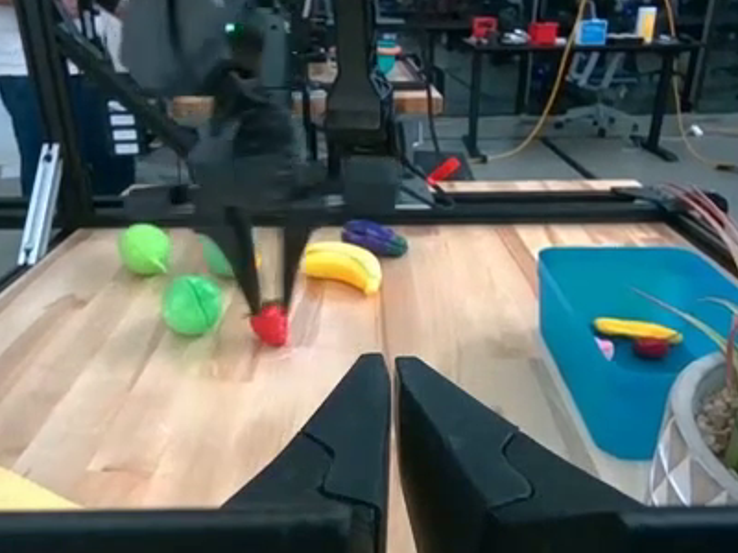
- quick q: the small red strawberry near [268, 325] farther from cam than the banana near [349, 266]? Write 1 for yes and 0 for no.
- 0
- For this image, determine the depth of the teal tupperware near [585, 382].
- 391 mm
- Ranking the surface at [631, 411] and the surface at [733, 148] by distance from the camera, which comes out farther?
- The surface at [733, 148]
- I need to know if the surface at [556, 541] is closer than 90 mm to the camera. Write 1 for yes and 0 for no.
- 1
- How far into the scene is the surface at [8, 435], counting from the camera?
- 384 mm
